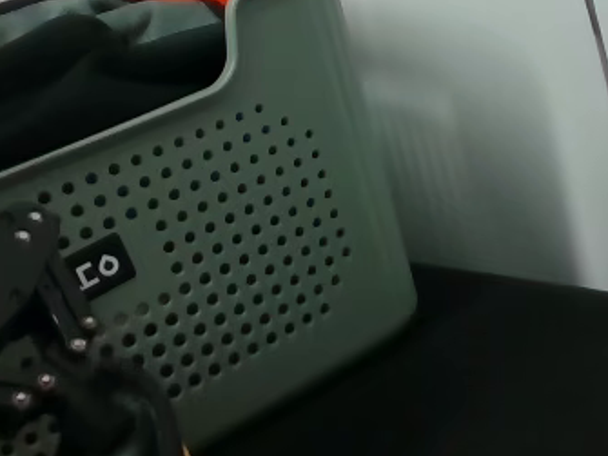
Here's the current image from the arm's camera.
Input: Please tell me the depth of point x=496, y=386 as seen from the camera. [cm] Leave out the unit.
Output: 48.6
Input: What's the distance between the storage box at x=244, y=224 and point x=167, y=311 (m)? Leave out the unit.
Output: 0.051
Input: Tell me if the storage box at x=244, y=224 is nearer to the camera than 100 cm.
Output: yes
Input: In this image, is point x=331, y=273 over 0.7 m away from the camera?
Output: no
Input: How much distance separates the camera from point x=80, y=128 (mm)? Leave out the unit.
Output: 458
